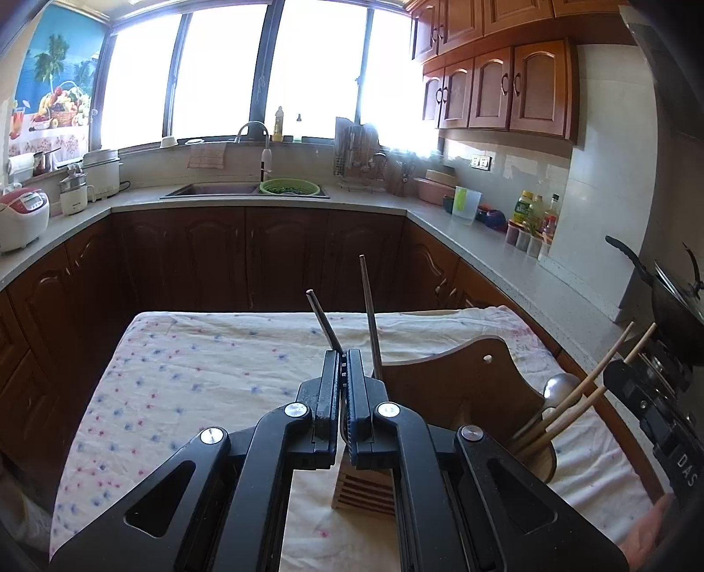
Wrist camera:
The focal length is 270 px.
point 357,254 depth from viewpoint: 125 cm
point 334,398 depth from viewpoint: 9 cm
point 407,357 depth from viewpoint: 40 cm
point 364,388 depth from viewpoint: 9 cm
